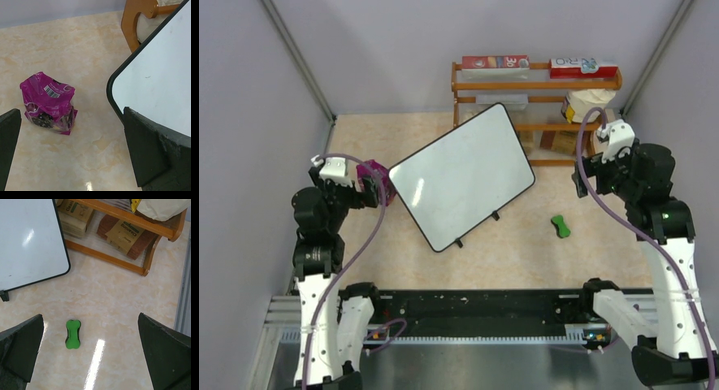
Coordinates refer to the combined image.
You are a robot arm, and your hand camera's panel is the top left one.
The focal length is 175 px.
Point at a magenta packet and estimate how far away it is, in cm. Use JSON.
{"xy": [48, 103], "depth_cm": 36.6}
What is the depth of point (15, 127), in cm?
13.6
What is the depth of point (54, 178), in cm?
37.4
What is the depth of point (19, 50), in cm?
57.0
